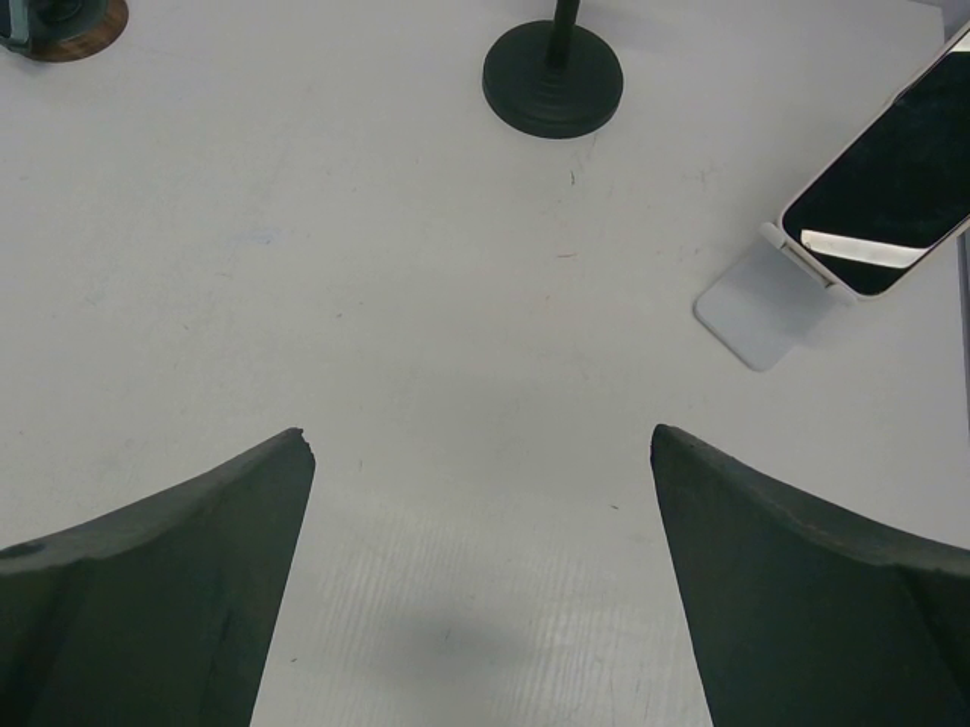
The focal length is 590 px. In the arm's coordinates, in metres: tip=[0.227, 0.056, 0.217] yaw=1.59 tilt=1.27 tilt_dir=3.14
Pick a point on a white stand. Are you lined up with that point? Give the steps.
White stand: at (763, 306)
Going straight down, the gripper lands at: (466, 536)
Offset right in the picture: about 0.201 m
Offset up in the picture: about 0.152 m
Picture right, in the arm's axes = (cos(yaw), sin(yaw)) = (cos(1.59), sin(1.59)) = (-0.019, 1.000)
Picture up, in the arm's axes = (-sin(yaw), cos(yaw)) = (-1.000, -0.019)
Move = offset right * picture right + offset up * picture up = 0.201 * (-0.019, 1.000) + 0.152 * (-1.000, -0.019) = (-0.156, 0.198) m
New position = tip + move = (0.227, 0.056) + (-0.156, 0.198) = (0.071, 0.254) m
Length of the move = sqrt((-0.156)^2 + 0.198^2) = 0.252 m
Lined up (within 0.02 m)? 0.252 >= 0.02, so no
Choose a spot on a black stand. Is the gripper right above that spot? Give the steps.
Black stand: at (553, 74)
Going straight down, the gripper lands at: (466, 536)
Offset right in the picture: about 0.064 m
Offset up in the picture: about 0.343 m
Picture right, in the arm's axes = (cos(yaw), sin(yaw)) = (cos(1.59), sin(1.59)) = (-0.019, 1.000)
Picture up, in the arm's axes = (-sin(yaw), cos(yaw)) = (-1.000, -0.019)
Move = offset right * picture right + offset up * picture up = 0.064 * (-0.019, 1.000) + 0.343 * (-1.000, -0.019) = (-0.344, 0.057) m
New position = tip + move = (0.227, 0.056) + (-0.344, 0.057) = (-0.117, 0.113) m
Length of the move = sqrt((-0.344)^2 + 0.057^2) = 0.349 m
Lined up (within 0.02 m)? 0.349 >= 0.02, so no
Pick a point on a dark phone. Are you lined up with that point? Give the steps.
Dark phone: at (890, 200)
Going straight down, the gripper lands at: (466, 536)
Offset right in the picture: about 0.225 m
Offset up in the picture: about 0.163 m
Picture right, in the arm's axes = (cos(yaw), sin(yaw)) = (cos(1.59), sin(1.59)) = (-0.019, 1.000)
Picture up, in the arm's axes = (-sin(yaw), cos(yaw)) = (-1.000, -0.019)
Move = offset right * picture right + offset up * picture up = 0.225 * (-0.019, 1.000) + 0.163 * (-1.000, -0.019) = (-0.167, 0.222) m
New position = tip + move = (0.227, 0.056) + (-0.167, 0.222) = (0.060, 0.278) m
Length of the move = sqrt((-0.167)^2 + 0.222^2) = 0.278 m
Lined up (within 0.02 m)? 0.278 >= 0.02, so no
